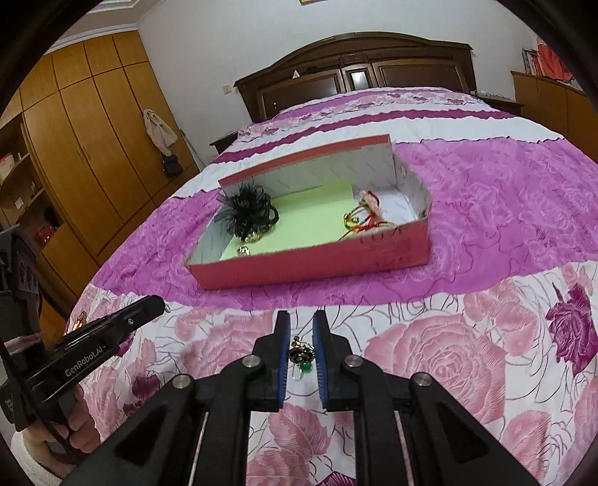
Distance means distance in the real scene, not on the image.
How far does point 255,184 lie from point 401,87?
1667 mm

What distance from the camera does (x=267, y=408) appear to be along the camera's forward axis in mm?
63

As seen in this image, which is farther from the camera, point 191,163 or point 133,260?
point 191,163

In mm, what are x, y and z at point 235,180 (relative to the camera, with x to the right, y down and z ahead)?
(-101, -124, 335)

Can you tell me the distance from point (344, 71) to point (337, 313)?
73.42 inches

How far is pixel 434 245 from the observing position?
202mm

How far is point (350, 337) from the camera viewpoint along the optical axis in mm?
173

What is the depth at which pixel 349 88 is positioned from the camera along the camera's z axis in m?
1.349

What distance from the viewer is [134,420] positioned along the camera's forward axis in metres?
0.040

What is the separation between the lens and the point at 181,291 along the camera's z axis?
0.293m

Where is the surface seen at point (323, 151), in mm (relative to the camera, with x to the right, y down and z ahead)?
(31, -146, 285)

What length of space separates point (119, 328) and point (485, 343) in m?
0.257

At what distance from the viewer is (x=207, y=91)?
1.639m

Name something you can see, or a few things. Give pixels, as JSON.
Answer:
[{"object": "green drop", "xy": [301, 357]}]

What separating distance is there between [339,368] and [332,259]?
5.41 inches

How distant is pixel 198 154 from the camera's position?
2172 millimetres

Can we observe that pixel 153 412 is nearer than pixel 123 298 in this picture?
Yes

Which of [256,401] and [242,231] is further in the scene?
[242,231]
